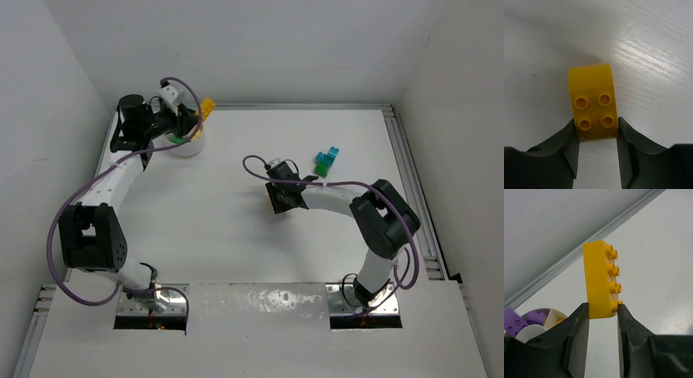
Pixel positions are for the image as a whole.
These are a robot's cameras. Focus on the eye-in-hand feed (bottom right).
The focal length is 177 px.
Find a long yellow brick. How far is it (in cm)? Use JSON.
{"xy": [598, 279], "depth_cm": 14.5}
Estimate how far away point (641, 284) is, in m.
0.469
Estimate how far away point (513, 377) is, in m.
0.041
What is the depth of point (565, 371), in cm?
7.3
